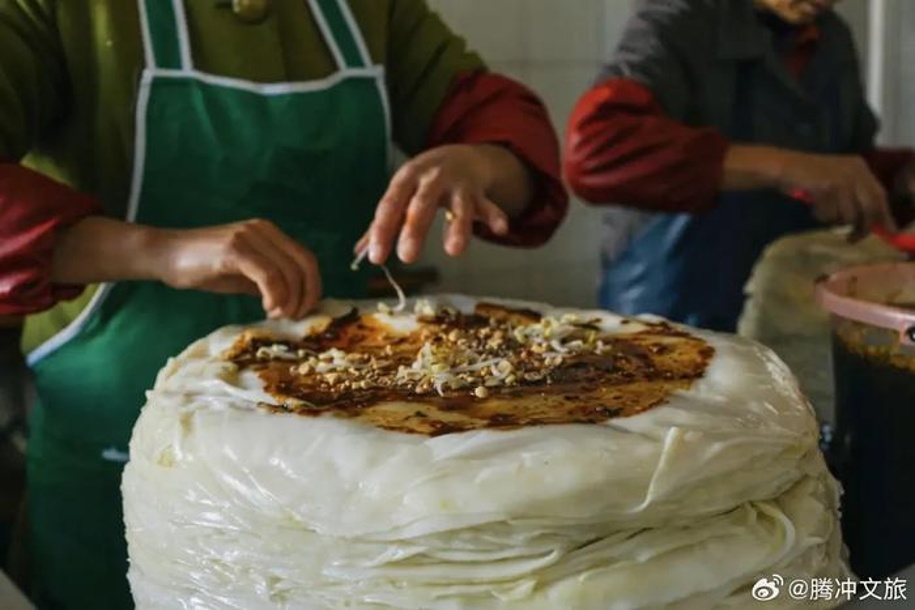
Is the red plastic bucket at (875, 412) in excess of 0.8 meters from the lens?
yes
